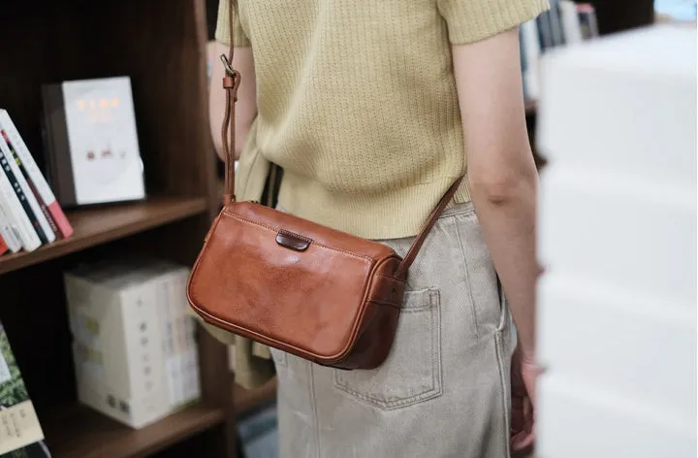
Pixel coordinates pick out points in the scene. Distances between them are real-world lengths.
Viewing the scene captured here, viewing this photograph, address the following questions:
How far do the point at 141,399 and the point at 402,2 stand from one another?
3.57 feet

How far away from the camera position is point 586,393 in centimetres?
36

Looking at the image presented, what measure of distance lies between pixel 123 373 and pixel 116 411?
0.10m

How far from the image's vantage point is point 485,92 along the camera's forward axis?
0.89 m

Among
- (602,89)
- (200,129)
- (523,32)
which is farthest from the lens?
(523,32)

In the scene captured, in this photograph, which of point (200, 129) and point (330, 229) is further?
point (200, 129)

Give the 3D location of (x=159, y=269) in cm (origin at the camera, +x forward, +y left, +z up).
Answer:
(172, 39, -8)

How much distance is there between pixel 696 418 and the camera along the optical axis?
1.11 ft

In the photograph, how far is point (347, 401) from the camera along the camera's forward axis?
115cm

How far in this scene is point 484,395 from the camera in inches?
43.1

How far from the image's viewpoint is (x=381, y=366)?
3.59ft

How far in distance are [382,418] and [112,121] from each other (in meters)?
0.84

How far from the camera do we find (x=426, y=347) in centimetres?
108

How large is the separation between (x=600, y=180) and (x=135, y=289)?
55.2 inches

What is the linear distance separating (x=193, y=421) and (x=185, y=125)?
604mm

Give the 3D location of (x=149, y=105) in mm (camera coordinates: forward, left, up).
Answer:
(1686, 399, 247)

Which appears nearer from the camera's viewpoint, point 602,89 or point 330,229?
point 602,89

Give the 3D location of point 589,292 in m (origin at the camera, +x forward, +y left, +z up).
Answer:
(0.35, -0.10, -0.03)

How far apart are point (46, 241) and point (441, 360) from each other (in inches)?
28.2

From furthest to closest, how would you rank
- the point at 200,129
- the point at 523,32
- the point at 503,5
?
the point at 523,32 > the point at 200,129 > the point at 503,5

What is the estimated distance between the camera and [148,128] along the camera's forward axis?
5.60 ft

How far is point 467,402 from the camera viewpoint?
1091 mm

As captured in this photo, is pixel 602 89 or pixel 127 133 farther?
pixel 127 133
